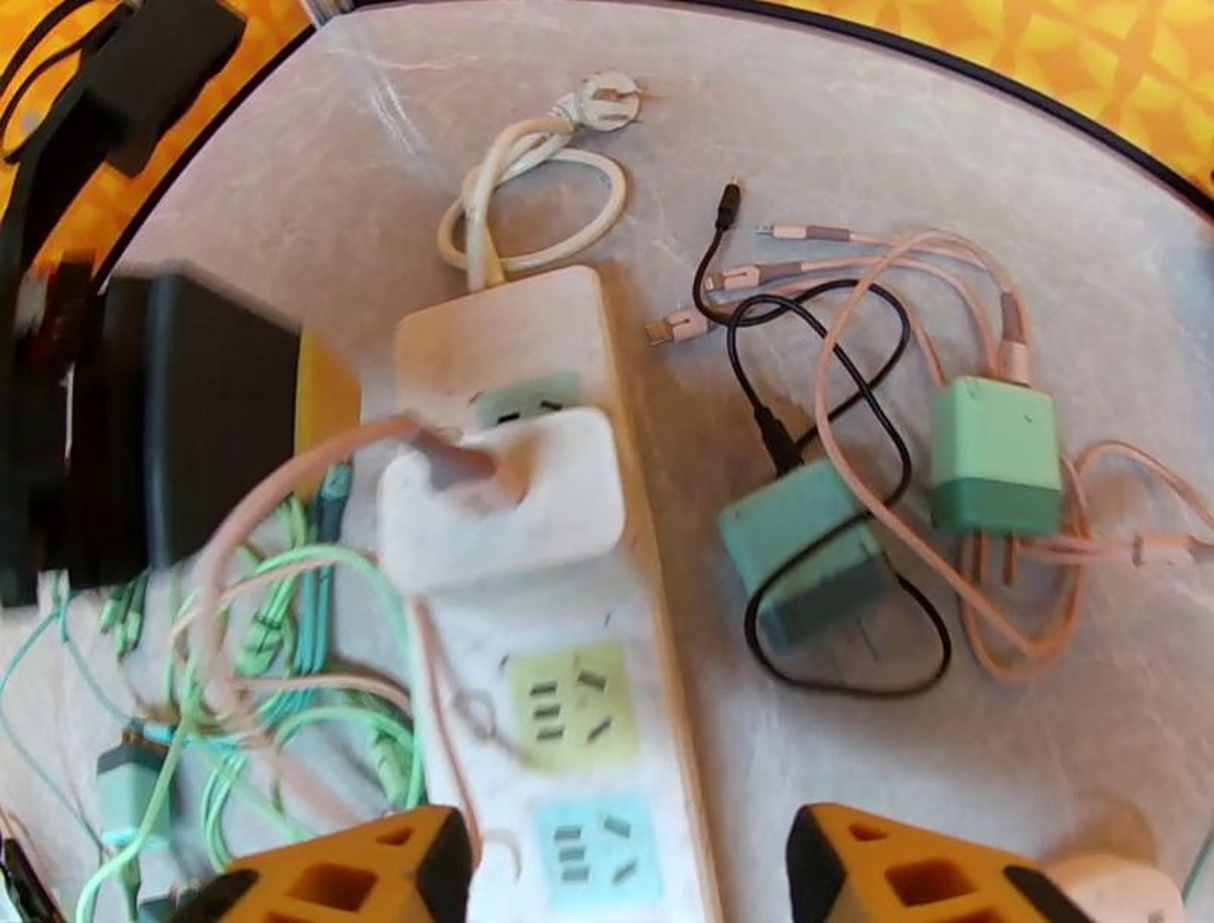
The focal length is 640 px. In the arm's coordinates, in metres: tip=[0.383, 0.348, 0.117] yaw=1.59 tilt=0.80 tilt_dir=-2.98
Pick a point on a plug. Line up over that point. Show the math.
Plug: pixel (501, 500)
Where the gripper would land: (677, 766)
Gap right in the picture ≈ -0.030 m
Gap up in the picture ≈ 0.057 m
Picture right, in the arm's axes = (cos(yaw), sin(yaw)) = (cos(1.59), sin(1.59)) = (-0.019, 1.000)
Picture up, in the arm's axes = (-sin(yaw), cos(yaw)) = (-1.000, -0.019)
Move = gap right · picture right + gap up · picture up = -0.030 · (-0.019, 1.000) + 0.057 · (-1.000, -0.019) = (-0.056, -0.031) m
Goal = tip + move = (0.383, 0.348) + (-0.056, -0.031) = (0.327, 0.317) m
Distance to move = √((-0.056)² + (-0.031)²) = 0.064 m
Lined up before the move (within 0.02 m)? 0.064 ≥ 0.02, so no
